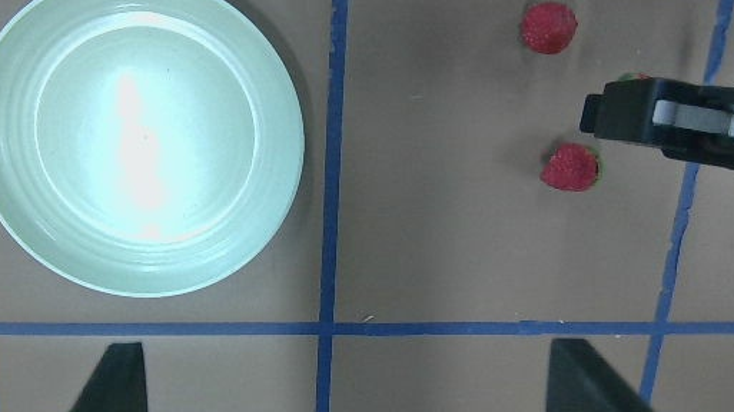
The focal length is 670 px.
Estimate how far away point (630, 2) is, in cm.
40.6
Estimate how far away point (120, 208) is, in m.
0.425
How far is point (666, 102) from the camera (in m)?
0.267
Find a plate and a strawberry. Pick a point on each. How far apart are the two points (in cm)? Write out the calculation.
Plate: at (138, 145), depth ≈ 41.5 cm
Strawberry: at (548, 23), depth ≈ 38.2 cm
Difference in the image plane ≈ 25.2 cm
Depth difference = 41.5 - 38.2 = 3.3 cm
Straight-line distance = sqrt(difference in the image plane^2 + depth difference^2) = sqrt(25.2^2 + 3.3^2) = 25.4 cm
